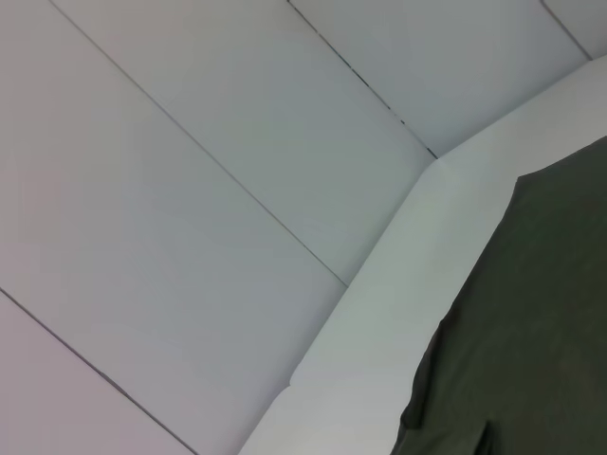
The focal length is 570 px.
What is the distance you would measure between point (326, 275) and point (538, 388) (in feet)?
2.090

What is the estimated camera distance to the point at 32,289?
2.690 ft

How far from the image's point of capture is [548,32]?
92.5 centimetres

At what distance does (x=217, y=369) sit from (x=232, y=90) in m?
0.499

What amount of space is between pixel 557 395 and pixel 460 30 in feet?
2.463

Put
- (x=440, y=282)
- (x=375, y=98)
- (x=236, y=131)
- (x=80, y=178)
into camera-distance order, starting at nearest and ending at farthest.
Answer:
(x=440, y=282) → (x=80, y=178) → (x=236, y=131) → (x=375, y=98)

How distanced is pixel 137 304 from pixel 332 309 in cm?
34.9

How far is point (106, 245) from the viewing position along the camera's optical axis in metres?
0.885

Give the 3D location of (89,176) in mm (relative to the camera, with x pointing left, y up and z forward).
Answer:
(339, 83, 896)

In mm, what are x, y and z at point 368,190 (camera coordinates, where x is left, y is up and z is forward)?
(-121, 82, 1162)

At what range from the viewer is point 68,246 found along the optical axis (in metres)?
0.857

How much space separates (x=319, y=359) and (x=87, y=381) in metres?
0.337

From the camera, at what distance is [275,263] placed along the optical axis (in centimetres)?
102.1

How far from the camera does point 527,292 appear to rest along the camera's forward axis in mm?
560

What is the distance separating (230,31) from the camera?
1.083 metres

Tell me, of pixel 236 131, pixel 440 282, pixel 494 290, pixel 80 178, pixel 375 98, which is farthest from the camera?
pixel 375 98

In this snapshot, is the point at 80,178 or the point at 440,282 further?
the point at 80,178

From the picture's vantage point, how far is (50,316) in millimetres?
823

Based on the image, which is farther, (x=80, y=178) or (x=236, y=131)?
(x=236, y=131)

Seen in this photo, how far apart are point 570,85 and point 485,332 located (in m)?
0.529

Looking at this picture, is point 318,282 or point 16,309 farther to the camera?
point 318,282

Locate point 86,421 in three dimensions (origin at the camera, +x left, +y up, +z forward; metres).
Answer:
(0.310, -0.267, 0.811)

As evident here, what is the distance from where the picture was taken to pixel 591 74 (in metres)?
0.872
